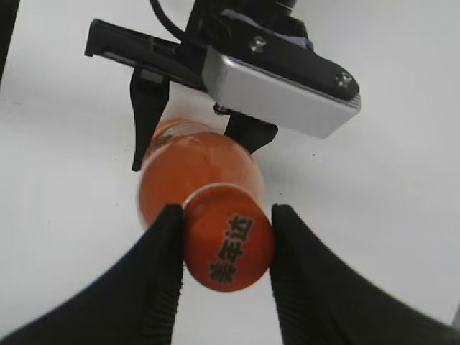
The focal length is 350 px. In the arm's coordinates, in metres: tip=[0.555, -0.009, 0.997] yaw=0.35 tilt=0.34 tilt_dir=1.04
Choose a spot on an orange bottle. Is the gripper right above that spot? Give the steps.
Orange bottle: at (195, 168)
Where the gripper would land: (228, 233)
Gap right in the image ≈ -0.006 m
Gap up in the image ≈ 0.017 m
Image right, in the arm's axes = (cos(yaw), sin(yaw)) = (cos(0.35), sin(0.35)) = (0.939, 0.343)
Image up, in the arm's axes = (-sin(yaw), cos(yaw)) = (-0.343, 0.939)
Move = gap right × image right + gap up × image up = -0.006 × (0.939, 0.343) + 0.017 × (-0.343, 0.939) = (-0.011, 0.014) m
Goal = tip + move = (0.555, -0.009) + (-0.011, 0.014) = (0.544, 0.005) m
Distance to move = √((-0.011)² + 0.014²) = 0.018 m
Lined up (within 0.02 m)? 0.018 < 0.02, so yes
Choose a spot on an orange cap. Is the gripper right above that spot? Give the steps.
Orange cap: at (228, 241)
Where the gripper would land: (228, 233)
Gap right in the image ≈ -0.005 m
Gap up in the image ≈ 0.005 m (as if seen from straight overhead; perspective puts the point's pixel below the landing spot)
Image right, in the arm's axes = (cos(yaw), sin(yaw)) = (cos(0.35), sin(0.35)) = (0.939, 0.343)
Image up, in the arm's axes = (-sin(yaw), cos(yaw)) = (-0.343, 0.939)
Move = gap right × image right + gap up × image up = -0.005 × (0.939, 0.343) + 0.005 × (-0.343, 0.939) = (-0.006, 0.003) m
Goal = tip + move = (0.555, -0.009) + (-0.006, 0.003) = (0.549, -0.006) m
Distance to move = √((-0.006)² + 0.003²) = 0.007 m
Lined up (within 0.02 m)? 0.007 < 0.02, so yes
